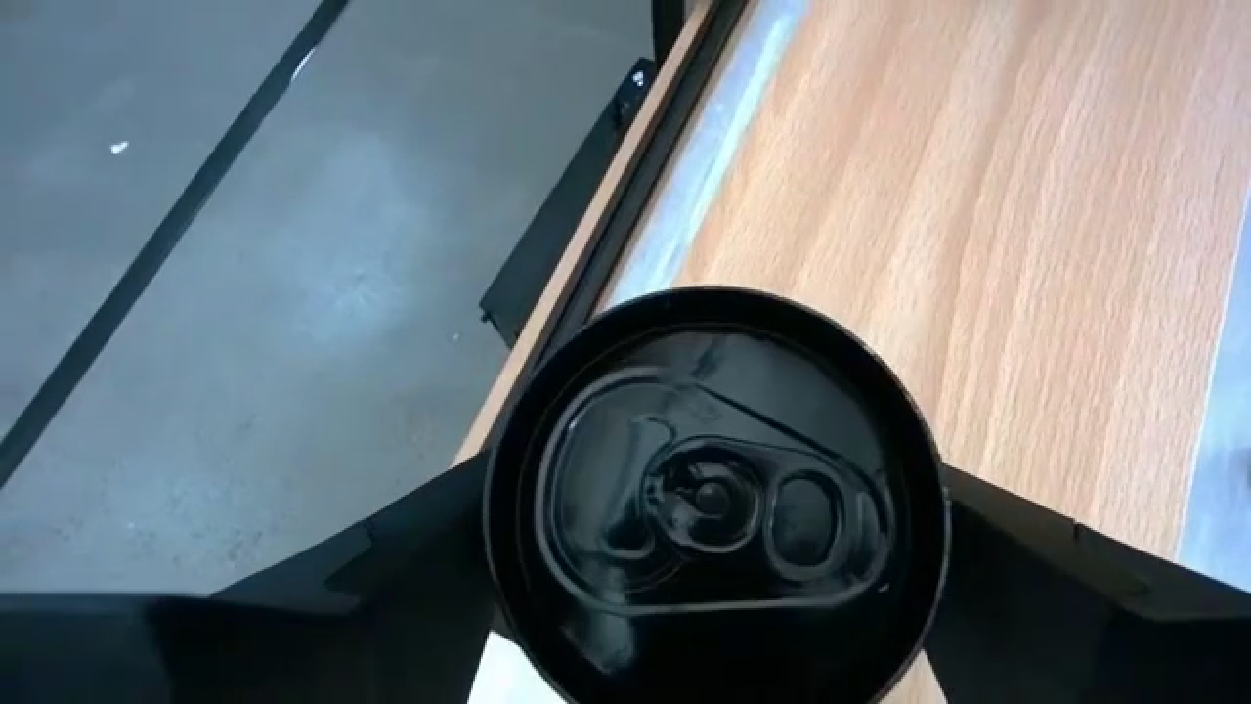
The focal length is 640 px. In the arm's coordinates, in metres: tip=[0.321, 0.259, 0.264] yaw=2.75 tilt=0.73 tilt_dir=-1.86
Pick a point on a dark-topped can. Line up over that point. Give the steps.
Dark-topped can: pixel (714, 497)
Going straight down, the gripper lands at: (689, 468)
Offset right in the image ≈ 0.003 m
Offset up in the image ≈ -0.010 m
Image right, in the arm's axes = (cos(yaw), sin(yaw)) = (cos(2.75), sin(2.75)) = (-0.924, 0.382)
Image up, in the arm's axes = (-sin(yaw), cos(yaw)) = (-0.382, -0.924)
Move = offset right · image right + offset up · image up = 0.003 · (-0.924, 0.382) + (-0.010) · (-0.382, -0.924) = (0.001, 0.010) m
New position = tip + move = (0.321, 0.259) + (0.001, 0.010) = (0.322, 0.269) m
Distance to move = √(0.001² + 0.010²) = 0.010 m
Lined up before the move (within 0.02 m)? 0.010 < 0.02, so yes
